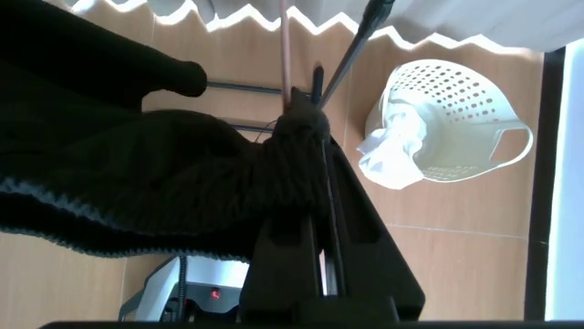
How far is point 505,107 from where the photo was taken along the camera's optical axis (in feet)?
3.079

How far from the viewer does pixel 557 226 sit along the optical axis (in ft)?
3.769

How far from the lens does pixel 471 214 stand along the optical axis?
1.245 m

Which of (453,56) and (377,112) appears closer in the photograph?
(377,112)

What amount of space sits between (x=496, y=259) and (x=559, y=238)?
0.744 ft

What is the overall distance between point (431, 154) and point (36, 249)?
1603 millimetres

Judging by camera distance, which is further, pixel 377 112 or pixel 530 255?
pixel 530 255

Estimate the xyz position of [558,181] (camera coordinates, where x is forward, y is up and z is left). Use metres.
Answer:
(1.155, -0.057, -1.051)

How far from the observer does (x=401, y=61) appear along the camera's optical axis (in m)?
1.251

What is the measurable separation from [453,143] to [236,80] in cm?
88.1

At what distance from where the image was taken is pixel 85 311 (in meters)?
1.187

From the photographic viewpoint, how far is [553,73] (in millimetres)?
1211

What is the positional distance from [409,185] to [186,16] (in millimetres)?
1157

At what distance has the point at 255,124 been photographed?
1.231 metres

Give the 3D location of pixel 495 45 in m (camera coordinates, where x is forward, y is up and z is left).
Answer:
(1.239, 0.509, -0.865)

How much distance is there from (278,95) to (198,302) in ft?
2.674

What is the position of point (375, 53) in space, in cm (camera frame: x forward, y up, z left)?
(125.0, 47.5, -36.1)

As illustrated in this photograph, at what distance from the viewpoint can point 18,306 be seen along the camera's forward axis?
46.51 inches

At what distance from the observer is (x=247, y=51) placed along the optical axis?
123.3cm

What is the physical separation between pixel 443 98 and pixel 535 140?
0.498 metres

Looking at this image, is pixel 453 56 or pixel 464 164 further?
pixel 453 56
